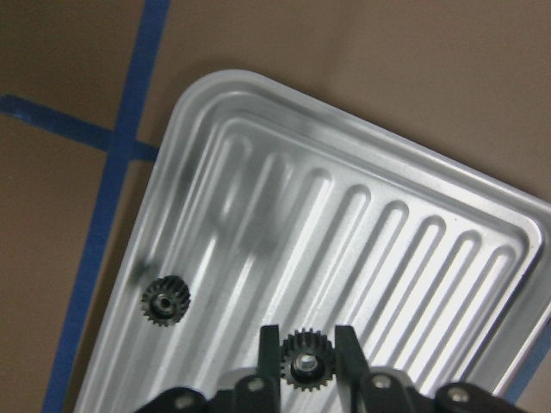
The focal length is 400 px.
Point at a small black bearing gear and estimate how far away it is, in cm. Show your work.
Position in the image: (165, 300)
Endpoints: (150, 319), (183, 280)
Size in pixels = sqrt((183 - 150)^2 + (319 - 280)^2) = 51 px
Real size: about 2.3 cm
Distance from the camera = focal length * real size / size in pixels = 400 * 2.3 / 51 = 18.0 cm
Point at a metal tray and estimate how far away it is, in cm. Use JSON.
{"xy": [297, 215], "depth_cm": 19.1}
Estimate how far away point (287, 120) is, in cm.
17.9
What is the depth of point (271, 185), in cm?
18.7
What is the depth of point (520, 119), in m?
0.18
